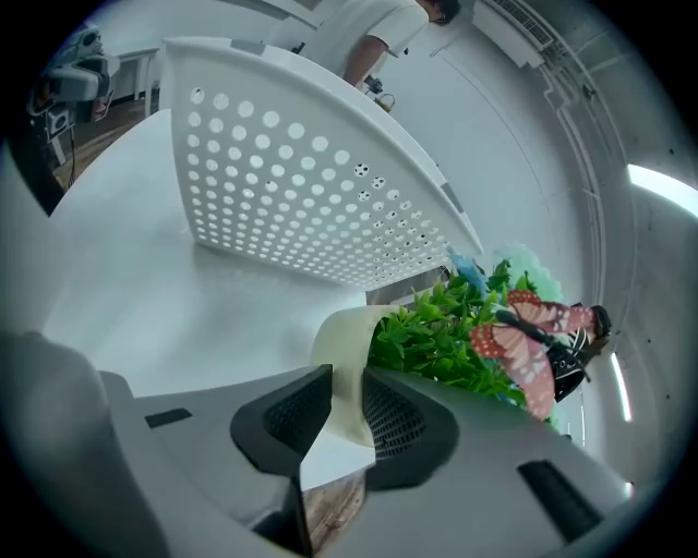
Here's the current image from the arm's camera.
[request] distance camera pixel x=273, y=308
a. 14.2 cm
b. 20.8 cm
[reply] b
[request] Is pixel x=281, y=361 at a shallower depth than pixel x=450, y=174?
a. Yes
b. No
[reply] a
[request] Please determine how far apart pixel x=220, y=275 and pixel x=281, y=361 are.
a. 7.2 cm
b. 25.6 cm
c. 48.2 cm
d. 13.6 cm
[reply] d
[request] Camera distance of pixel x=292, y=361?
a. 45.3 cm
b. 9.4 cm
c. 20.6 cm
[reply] c
